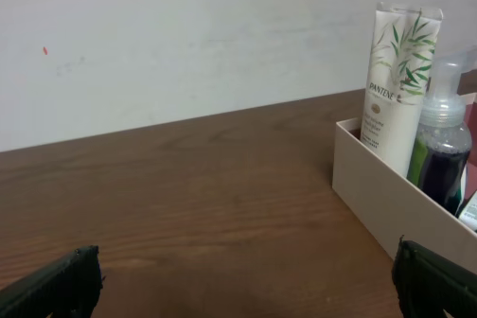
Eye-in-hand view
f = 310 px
Question: In gripper terms, how much left/right and up/down until the tool tip points at the white tube at 407,25? (in millimeters) A rough figure will do.
Answer: Needs 131mm to the right and 55mm up to point at the white tube at 407,25.

Question: The distance from the gripper fingertips to the container at 397,212 is what? (in millimeters) A rough figure will do.
Answer: That's about 216mm.

Question: Along the approach direction, how far is the white tube at 407,25 past the fingertips? (in millimeters) A rough figure will do.
Answer: Approximately 189mm.

